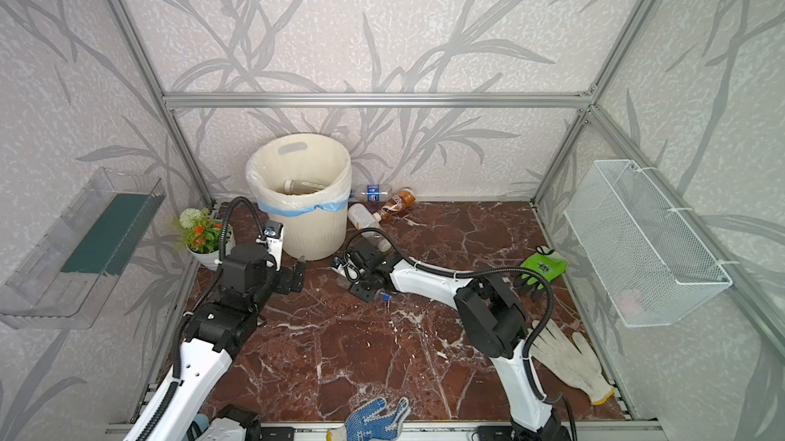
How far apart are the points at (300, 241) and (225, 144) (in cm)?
41.7
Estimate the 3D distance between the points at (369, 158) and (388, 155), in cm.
6.5
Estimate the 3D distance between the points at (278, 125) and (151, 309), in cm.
63.8
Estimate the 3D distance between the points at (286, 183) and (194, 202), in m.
0.373
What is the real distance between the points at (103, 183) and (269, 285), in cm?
48.6
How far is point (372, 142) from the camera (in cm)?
111.0
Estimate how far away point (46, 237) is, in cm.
62.7
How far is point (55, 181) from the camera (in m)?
0.643
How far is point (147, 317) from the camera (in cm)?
93.1
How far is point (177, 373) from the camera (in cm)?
45.6
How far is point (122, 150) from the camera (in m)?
0.841
